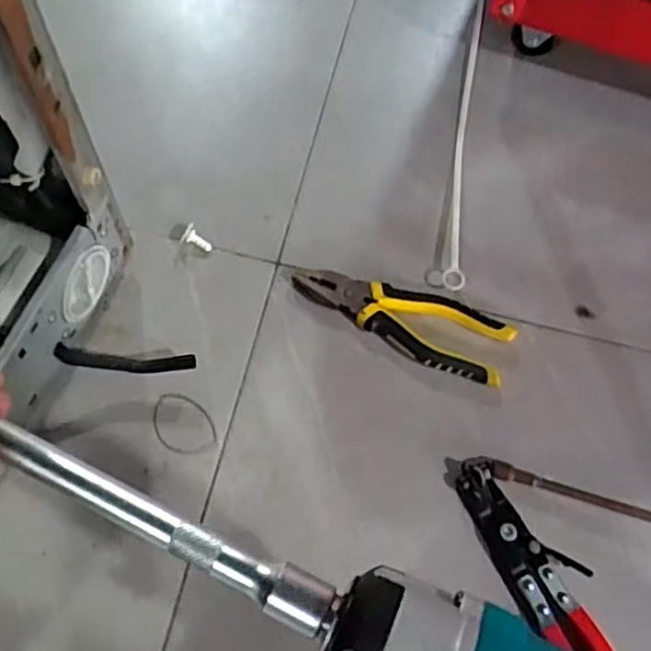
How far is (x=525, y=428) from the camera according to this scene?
56.9 cm

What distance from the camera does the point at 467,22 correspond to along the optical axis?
26.43 inches

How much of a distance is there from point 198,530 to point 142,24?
0.553 m

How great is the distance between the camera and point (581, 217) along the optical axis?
24.63 inches

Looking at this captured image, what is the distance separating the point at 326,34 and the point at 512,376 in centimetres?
37.2

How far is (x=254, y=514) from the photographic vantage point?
53.0 cm

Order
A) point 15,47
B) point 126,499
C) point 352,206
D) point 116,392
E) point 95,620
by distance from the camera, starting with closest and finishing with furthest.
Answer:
point 126,499, point 15,47, point 95,620, point 116,392, point 352,206

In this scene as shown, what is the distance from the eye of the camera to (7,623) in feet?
1.625

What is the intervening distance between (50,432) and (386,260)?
0.308m

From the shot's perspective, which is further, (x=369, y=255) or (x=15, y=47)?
(x=369, y=255)

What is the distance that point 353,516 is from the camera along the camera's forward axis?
0.535 meters

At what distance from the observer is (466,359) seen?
563 millimetres

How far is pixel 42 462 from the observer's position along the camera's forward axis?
0.965ft

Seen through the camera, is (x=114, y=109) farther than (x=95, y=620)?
Yes

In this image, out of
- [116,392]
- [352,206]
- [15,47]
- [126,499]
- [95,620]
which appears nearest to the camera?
[126,499]

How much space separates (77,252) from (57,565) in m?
0.228

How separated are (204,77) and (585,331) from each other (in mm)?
422

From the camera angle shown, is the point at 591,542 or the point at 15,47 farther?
the point at 591,542

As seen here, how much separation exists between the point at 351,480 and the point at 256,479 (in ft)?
0.243

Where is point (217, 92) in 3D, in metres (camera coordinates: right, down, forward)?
(-0.103, -0.222, 0.662)

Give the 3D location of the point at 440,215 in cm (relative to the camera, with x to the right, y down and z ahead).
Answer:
(10.2, -9.7, 61.7)

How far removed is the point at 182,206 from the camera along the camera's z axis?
0.620m

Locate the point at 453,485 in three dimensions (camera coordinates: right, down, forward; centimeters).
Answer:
(10.1, 12.5, 54.6)
